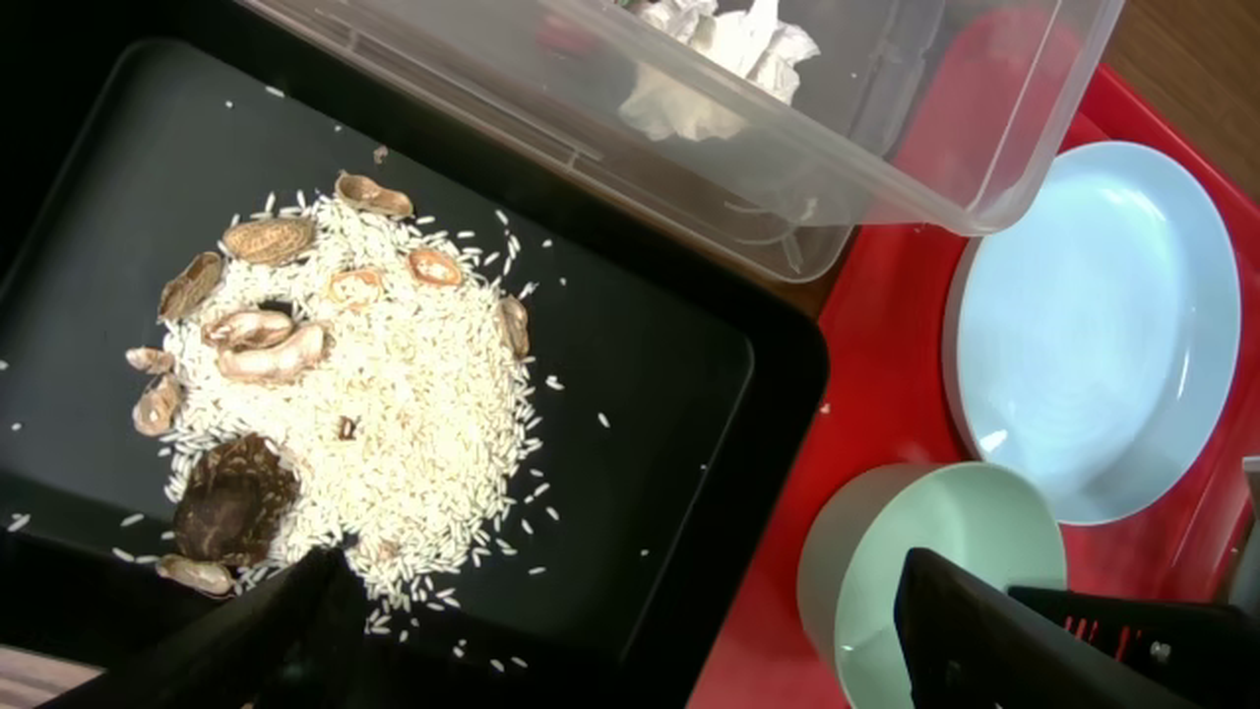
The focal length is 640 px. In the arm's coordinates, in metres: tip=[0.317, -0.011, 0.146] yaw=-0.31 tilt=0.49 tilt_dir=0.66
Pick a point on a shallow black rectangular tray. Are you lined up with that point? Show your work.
Shallow black rectangular tray: pixel (680, 353)
Spot straight below the gripper: (511, 422)
Offset right in the image ≈ 0.068 m
Offset up in the image ≈ 0.026 m
Image right, in the arm's axes = (cos(yaw), sin(yaw)) = (cos(-0.31), sin(-0.31)) = (0.952, -0.305)
Image up, in the arm's axes = (-sin(yaw), cos(yaw)) = (0.305, 0.952)
Move = offset right · image right + offset up · image up = 0.068 · (0.952, -0.305) + 0.026 · (0.305, 0.952) = (0.073, 0.004) m
Goal = tip + move = (0.317, -0.011) + (0.073, 0.004) = (0.390, -0.007) m
Distance to move = √(0.073² + 0.004²) = 0.073 m
Lined up (within 0.02 m)? 0.073 ≥ 0.02, so no
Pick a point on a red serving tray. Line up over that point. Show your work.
Red serving tray: pixel (1156, 554)
Spot straight below the gripper: (511, 422)
Offset right in the image ≈ 0.359 m
Offset up in the image ≈ -0.090 m
Image right, in the arm's axes = (cos(yaw), sin(yaw)) = (cos(-0.31), sin(-0.31)) = (0.952, -0.305)
Image up, in the arm's axes = (-sin(yaw), cos(yaw)) = (0.305, 0.952)
Move = offset right · image right + offset up · image up = 0.359 · (0.952, -0.305) + (-0.090) · (0.305, 0.952) = (0.314, -0.195) m
Goal = tip + move = (0.317, -0.011) + (0.314, -0.195) = (0.631, -0.206) m
Distance to move = √(0.314² + (-0.195)²) = 0.370 m
Lined up already (within 0.02 m)? 0.370 ≥ 0.02, so no
